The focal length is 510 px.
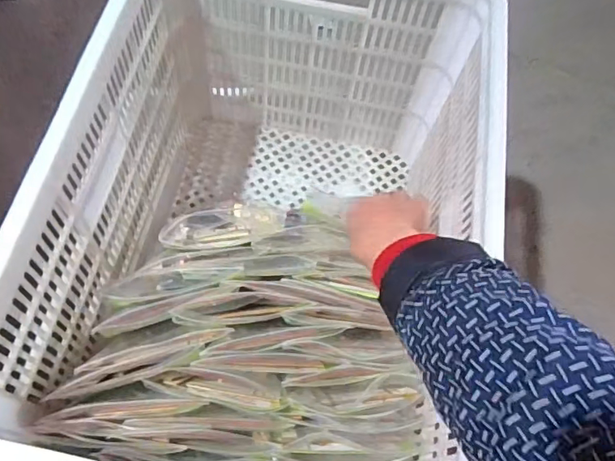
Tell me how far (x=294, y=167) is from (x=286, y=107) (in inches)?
3.69

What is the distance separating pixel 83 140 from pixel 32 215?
10.6 centimetres

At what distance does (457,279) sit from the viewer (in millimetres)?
387

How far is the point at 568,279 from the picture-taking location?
159.1 centimetres

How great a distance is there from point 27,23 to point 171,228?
1.120 m

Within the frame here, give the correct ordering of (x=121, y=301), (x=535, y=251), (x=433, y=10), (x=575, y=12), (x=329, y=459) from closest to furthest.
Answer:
(x=329, y=459) → (x=121, y=301) → (x=433, y=10) → (x=535, y=251) → (x=575, y=12)

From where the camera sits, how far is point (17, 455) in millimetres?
350

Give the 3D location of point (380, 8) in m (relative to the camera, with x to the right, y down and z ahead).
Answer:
(0.085, -0.268, 0.666)

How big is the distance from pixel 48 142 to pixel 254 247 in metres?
0.238

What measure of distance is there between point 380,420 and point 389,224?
193 mm

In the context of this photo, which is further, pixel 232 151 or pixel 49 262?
pixel 232 151

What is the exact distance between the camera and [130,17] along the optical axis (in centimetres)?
57.9

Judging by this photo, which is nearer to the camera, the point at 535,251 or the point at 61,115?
the point at 61,115

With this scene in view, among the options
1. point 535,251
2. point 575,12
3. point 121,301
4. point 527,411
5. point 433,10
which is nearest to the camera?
point 527,411

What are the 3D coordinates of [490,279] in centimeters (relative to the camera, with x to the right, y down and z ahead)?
(13.2, 3.8, 38.3)

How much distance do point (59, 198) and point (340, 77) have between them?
442 millimetres

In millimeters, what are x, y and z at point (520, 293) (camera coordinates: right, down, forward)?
(148, 46, 371)

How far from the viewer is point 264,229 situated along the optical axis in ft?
2.134

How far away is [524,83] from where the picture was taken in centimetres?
173.5

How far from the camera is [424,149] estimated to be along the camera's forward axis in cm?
80.8

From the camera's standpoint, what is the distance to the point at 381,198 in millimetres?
527

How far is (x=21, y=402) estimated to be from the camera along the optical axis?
46.0 centimetres

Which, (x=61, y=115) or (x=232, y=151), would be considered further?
(x=232, y=151)
